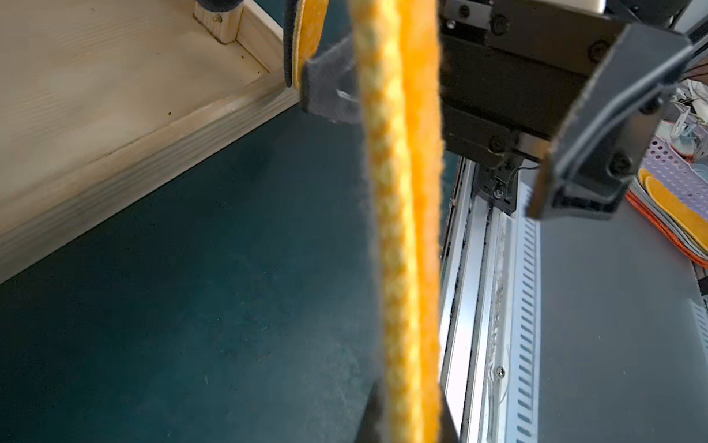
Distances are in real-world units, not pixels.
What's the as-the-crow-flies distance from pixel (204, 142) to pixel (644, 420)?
555mm.

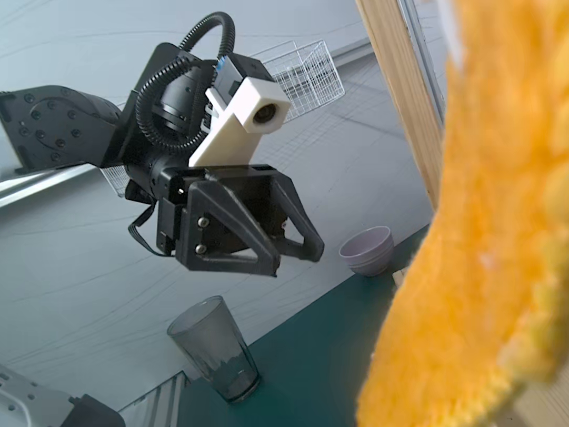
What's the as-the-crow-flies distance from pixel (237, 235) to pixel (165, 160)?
105mm.

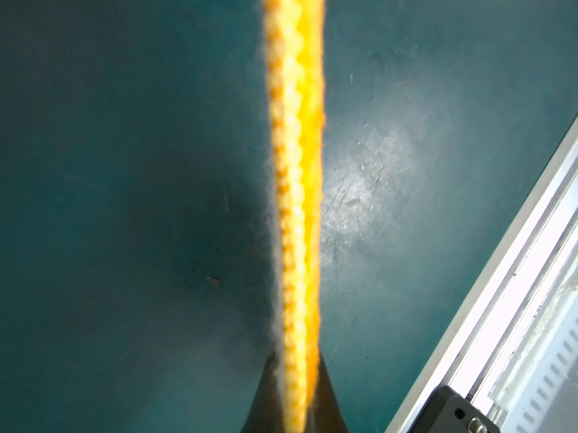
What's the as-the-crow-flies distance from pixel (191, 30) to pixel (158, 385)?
169mm.

